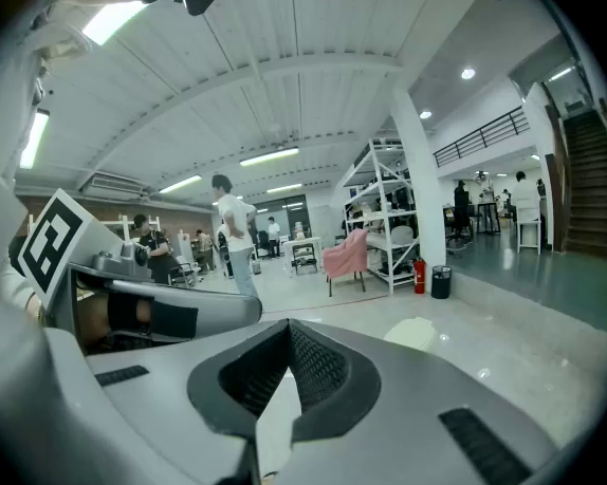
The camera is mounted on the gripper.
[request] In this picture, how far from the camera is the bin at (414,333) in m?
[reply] 0.67 m.
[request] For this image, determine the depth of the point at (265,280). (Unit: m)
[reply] 3.35 m.
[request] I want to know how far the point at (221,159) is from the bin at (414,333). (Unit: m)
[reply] 3.95 m.
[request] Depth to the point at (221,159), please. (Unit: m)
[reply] 2.94 m.
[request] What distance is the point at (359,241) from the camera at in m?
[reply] 2.05 m.
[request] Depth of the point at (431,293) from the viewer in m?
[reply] 1.54 m.
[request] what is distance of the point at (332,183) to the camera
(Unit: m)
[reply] 4.92 m.
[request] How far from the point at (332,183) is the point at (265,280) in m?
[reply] 3.60 m.
